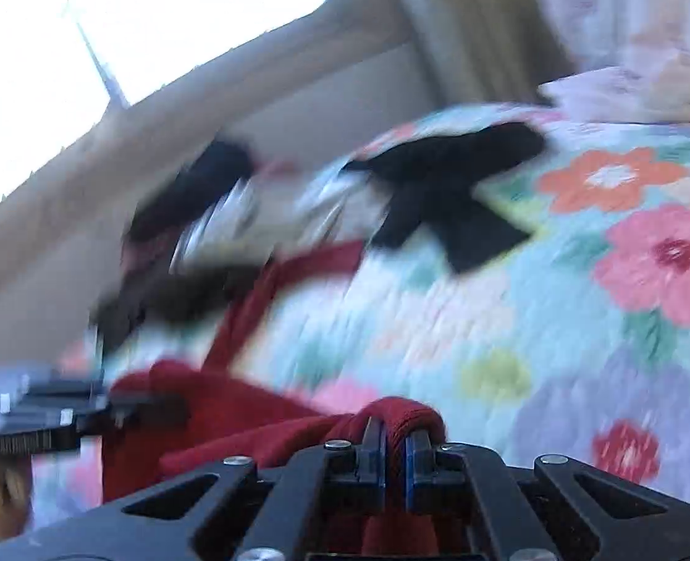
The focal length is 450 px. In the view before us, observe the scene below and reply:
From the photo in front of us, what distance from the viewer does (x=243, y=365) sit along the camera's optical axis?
496 millimetres

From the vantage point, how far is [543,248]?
0.426 m

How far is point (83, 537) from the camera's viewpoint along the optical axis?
5.4 cm

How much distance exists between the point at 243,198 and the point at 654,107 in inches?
24.39

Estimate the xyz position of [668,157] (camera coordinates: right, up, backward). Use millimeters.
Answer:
(393, 164, -455)

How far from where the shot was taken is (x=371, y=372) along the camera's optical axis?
39.9 cm

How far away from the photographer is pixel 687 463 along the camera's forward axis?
7.84 inches

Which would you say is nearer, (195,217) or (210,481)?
(210,481)

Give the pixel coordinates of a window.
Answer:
[92,18]

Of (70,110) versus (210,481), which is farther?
(70,110)

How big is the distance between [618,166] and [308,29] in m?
1.033

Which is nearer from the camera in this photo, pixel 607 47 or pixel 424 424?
pixel 424 424

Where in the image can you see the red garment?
[230, 432]

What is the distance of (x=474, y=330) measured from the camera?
0.380 m

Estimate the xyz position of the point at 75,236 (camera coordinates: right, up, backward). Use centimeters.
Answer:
(-71.1, 13.0, -105.9)

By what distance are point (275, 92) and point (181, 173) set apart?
1.195 ft

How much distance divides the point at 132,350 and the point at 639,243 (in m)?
0.712

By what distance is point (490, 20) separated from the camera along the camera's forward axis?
1.103 metres

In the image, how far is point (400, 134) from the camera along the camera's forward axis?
924 millimetres
